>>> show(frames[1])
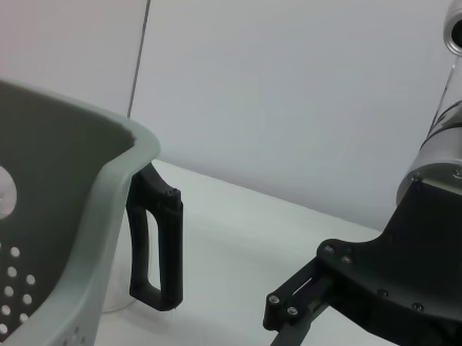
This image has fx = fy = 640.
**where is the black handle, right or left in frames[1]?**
left

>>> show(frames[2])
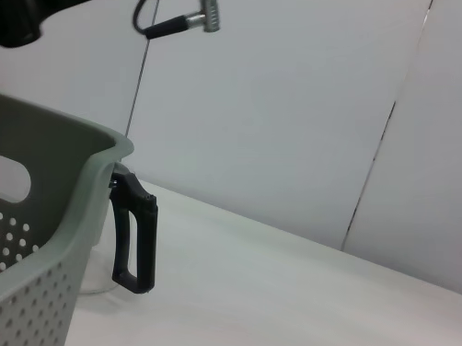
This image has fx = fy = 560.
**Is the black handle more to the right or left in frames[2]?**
left

